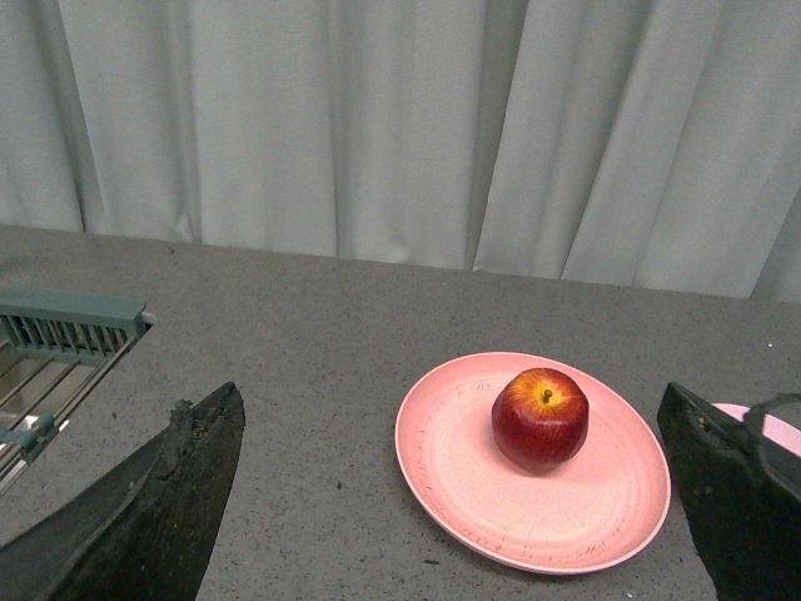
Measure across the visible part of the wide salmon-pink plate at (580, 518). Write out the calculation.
True span ≈ 22.3 cm
Edge pixels: (404, 399), (659, 527)
Apparent span = √((659 - 404)² + (527 - 399)²) = 285 px
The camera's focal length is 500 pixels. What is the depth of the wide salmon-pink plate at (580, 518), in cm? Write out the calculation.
Distance from the camera = focal length × true span / apparent span = 500 × 22.3 / 285 = 39.1 cm
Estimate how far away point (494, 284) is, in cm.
70.1
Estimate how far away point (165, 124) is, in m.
0.673
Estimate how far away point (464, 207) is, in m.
0.676
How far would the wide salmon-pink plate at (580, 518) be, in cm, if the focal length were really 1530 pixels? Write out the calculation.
Distance from the camera = focal length × true span / apparent span = 1530 × 22.3 / 285 = 119.7 cm
